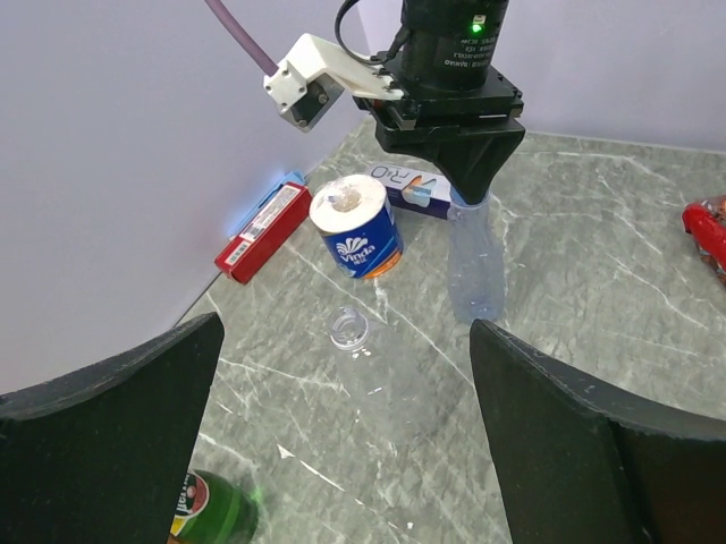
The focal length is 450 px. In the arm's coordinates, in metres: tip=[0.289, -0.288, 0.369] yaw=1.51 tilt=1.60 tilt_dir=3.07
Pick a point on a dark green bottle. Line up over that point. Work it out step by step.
Dark green bottle: pixel (210, 510)
Spot straight below the gripper: (469, 540)
Gap right in the picture ≈ -0.217 m
Gap up in the picture ≈ 0.017 m
Picture right, in the arm's axes = (cos(yaw), sin(yaw)) = (cos(1.51), sin(1.51)) = (0.061, 0.998)
Picture up, in the arm's axes = (-sin(yaw), cos(yaw)) = (-0.998, 0.061)
Move = gap right × picture right + gap up × picture up = -0.217 × (0.061, 0.998) + 0.017 × (-0.998, 0.061) = (-0.030, -0.216) m
Target = tip + move = (0.289, -0.288) + (-0.030, -0.216) = (0.259, -0.504) m
Distance to move = √((-0.030)² + (-0.216)²) = 0.218 m
Lined up to begin with (within 0.02 m)? 0.218 ≥ 0.02, so no
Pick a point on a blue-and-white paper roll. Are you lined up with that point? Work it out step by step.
Blue-and-white paper roll: pixel (357, 227)
Spot straight below the gripper: (469, 540)
Gap right in the picture ≈ -0.078 m
Gap up in the picture ≈ 0.325 m
Picture right, in the arm's axes = (cos(yaw), sin(yaw)) = (cos(1.51), sin(1.51)) = (0.061, 0.998)
Picture up, in the arm's axes = (-sin(yaw), cos(yaw)) = (-0.998, 0.061)
Move = gap right × picture right + gap up × picture up = -0.078 × (0.061, 0.998) + 0.325 × (-0.998, 0.061) = (-0.329, -0.058) m
Target = tip + move = (0.289, -0.288) + (-0.329, -0.058) = (-0.040, -0.346) m
Distance to move = √((-0.329)² + (-0.058)²) = 0.334 m
Lined up (within 0.02 m)? 0.334 ≥ 0.02, so no
